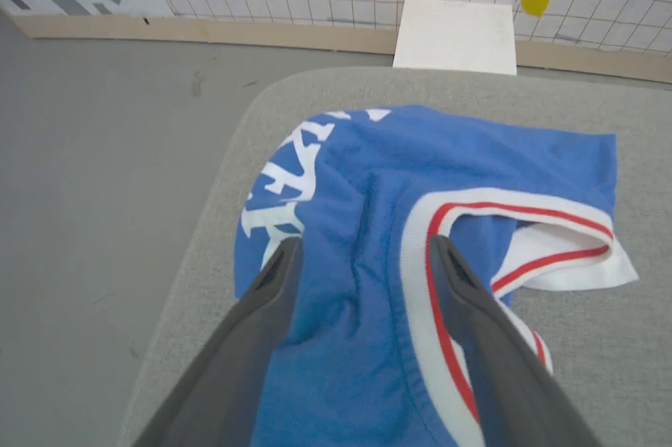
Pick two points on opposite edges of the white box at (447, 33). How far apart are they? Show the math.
Real size ≈ 20.4 cm
Edge pixels: (399, 30), (515, 38)
Size in the image = √((515 - 399)² + (38 - 30)²) = 116 px
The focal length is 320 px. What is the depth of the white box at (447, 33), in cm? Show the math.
Distance = focal length · real size / size in the image = 320 · 20.4 / 116 = 56.3 cm
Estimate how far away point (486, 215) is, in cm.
14.1
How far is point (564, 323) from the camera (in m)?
0.166
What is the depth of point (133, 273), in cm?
57.2
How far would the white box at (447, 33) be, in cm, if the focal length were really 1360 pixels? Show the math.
Distance = focal length · real size / size in the image = 1360 · 20.4 / 116 = 239.2 cm
